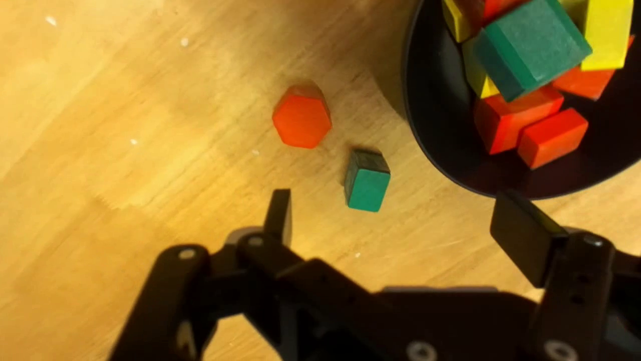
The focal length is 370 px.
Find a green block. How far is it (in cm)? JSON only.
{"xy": [368, 190], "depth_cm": 25.1}
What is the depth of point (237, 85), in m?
0.253
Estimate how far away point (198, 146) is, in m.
0.270
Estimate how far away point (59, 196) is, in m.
0.283
